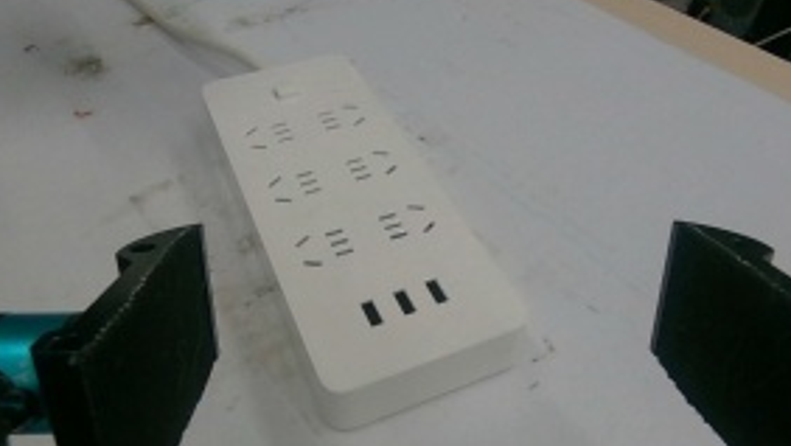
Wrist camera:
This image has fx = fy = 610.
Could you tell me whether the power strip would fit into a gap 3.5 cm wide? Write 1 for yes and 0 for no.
0
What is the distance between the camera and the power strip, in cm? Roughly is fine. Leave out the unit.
24
